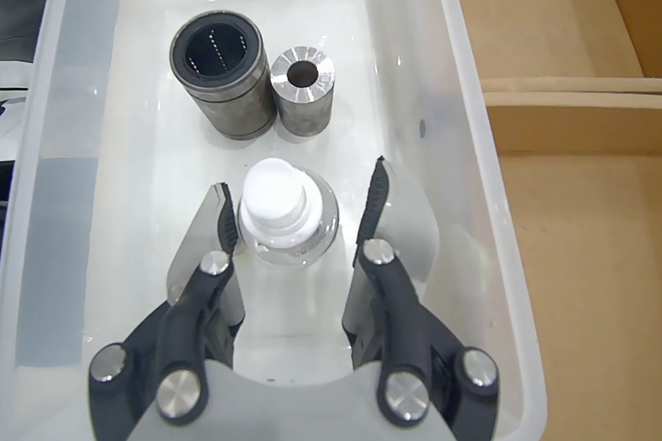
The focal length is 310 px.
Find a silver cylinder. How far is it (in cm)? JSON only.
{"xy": [219, 63], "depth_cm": 19.1}
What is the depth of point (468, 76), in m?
0.122
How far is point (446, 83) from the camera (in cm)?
13.4
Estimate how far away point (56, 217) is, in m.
0.133
